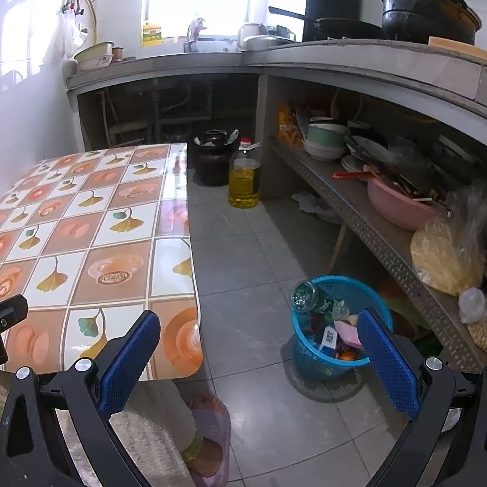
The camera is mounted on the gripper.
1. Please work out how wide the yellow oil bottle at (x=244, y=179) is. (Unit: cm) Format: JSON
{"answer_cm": 14.4}
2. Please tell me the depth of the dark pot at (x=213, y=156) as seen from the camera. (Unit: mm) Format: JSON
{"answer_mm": 1221}
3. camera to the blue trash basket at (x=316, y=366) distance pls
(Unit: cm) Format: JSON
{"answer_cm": 51.5}
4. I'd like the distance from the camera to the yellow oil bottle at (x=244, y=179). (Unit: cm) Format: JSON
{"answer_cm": 113.0}
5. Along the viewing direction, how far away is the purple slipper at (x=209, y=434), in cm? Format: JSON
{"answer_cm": 41.1}
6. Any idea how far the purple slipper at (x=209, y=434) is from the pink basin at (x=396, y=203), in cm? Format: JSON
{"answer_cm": 66.2}
